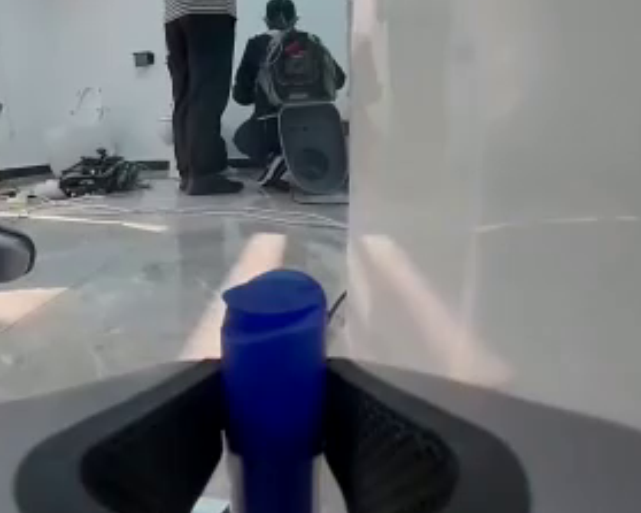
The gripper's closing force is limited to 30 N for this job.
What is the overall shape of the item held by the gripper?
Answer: It is roughly cylindrical, with a rounded top.
what depth is pixel (132,254) at
A rough figure will do. Don't use digits.
Answer: seventy centimetres
Does the camera see pixel (263,88) at a greater distance than pixel (63,102)? Yes or no?
Answer: no
What's the distance from my viewpoint to pixel (37,1)? A rough figure will do. Don't use digits.
Answer: two hundred centimetres
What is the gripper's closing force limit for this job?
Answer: 30 N
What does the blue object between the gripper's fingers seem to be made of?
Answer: Plastic
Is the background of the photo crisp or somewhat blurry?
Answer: Somewhat blurry
In this picture, how far from the camera is the blue bottle @ (276,454)? A rough figure will do. Don't use digits.
Answer: nine centimetres
